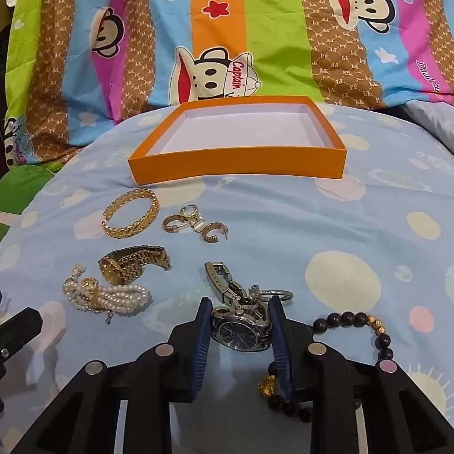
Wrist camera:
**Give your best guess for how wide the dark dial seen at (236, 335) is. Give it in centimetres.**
2.1 centimetres

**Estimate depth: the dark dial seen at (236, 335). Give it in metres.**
0.114 metres

